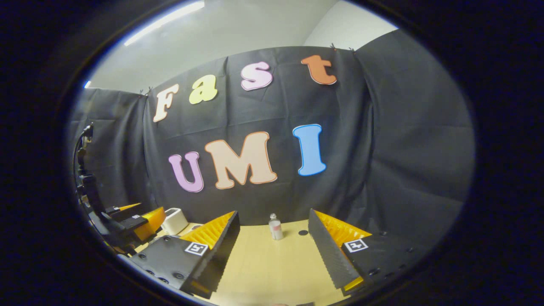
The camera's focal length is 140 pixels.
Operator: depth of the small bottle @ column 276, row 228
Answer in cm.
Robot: Close to 57.6 cm.
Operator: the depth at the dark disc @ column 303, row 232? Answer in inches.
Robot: That's 24.5 in.
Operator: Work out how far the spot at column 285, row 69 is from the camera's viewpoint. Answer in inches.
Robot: Somewhere near 27.1 in.
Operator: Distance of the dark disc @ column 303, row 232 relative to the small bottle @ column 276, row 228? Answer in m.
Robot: It comes to 0.176 m.
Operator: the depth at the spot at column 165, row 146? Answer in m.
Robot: The spot at column 165, row 146 sits about 0.709 m away.
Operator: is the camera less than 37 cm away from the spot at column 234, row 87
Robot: Nope
